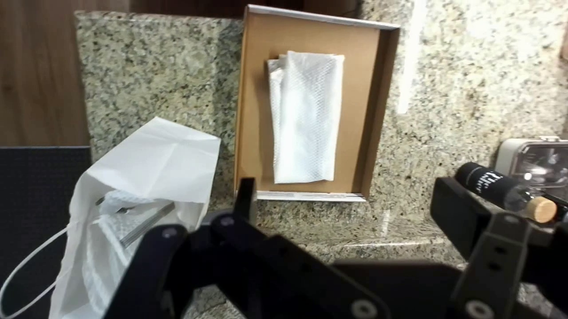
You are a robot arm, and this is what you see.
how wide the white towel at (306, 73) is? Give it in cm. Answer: 14.8
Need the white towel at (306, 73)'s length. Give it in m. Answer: 0.273
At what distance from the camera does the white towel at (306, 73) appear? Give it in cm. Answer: 65.2
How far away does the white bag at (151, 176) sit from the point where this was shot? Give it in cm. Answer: 42.6
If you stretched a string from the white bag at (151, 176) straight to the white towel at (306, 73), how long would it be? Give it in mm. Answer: 370
